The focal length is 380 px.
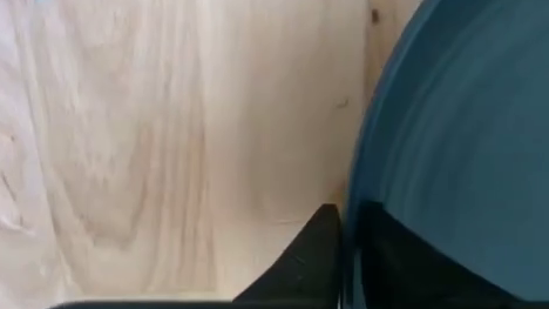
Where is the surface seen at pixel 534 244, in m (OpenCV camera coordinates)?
(0.081, 0.028, 0.110)

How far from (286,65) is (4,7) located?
0.073 m

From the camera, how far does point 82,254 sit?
0.120 metres

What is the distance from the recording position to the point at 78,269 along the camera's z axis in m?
0.121

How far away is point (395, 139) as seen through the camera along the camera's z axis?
10.6 cm

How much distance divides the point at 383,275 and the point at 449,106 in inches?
2.25

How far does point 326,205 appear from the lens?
0.342ft

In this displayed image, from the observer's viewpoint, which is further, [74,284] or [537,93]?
[74,284]

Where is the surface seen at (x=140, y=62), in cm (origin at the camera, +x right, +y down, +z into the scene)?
(-3.6, -2.5, 10.6)

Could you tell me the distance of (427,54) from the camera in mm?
102

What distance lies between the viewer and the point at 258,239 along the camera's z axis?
0.118 meters

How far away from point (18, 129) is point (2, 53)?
20mm

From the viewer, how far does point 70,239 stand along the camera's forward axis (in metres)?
0.119

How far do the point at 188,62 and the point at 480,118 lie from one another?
0.084 meters

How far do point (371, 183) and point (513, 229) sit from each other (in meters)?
0.048

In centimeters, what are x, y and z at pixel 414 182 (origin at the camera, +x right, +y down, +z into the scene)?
(4.1, 0.8, 10.7)

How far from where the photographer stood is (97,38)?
0.105 metres

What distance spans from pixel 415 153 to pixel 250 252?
5.9 cm

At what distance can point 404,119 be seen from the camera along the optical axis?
0.105 meters
